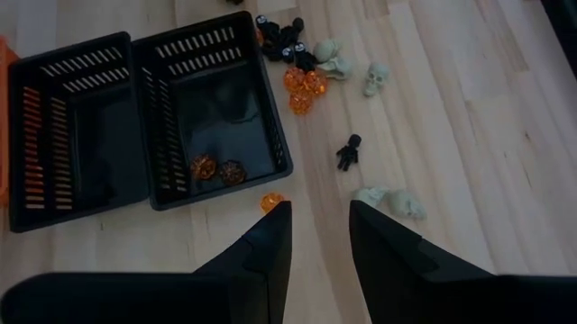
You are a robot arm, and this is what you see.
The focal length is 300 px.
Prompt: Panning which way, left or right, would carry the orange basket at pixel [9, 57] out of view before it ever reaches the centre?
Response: right

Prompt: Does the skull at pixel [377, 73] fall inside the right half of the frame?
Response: yes

